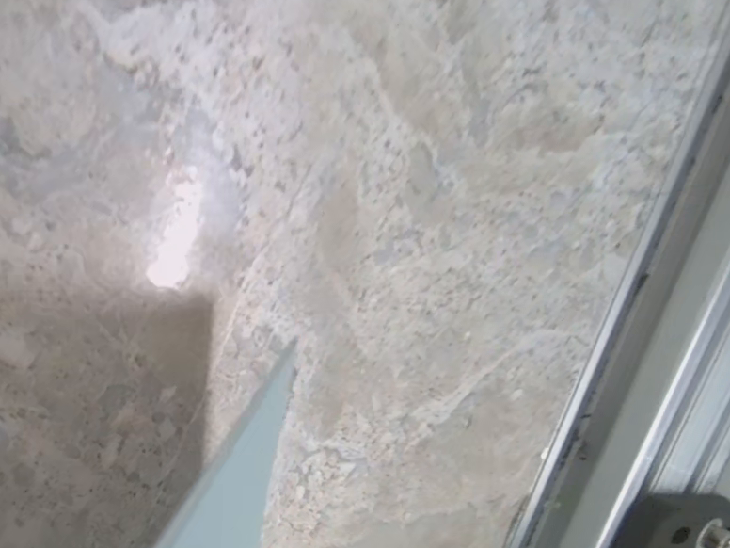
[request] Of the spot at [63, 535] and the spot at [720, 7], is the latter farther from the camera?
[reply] Yes
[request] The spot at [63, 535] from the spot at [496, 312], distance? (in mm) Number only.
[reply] 118
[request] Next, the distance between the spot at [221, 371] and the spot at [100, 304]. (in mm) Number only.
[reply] 30
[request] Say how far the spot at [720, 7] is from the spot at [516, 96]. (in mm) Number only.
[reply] 68
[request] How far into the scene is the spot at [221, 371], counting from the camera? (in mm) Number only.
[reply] 127
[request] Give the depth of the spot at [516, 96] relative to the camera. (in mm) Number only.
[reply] 165
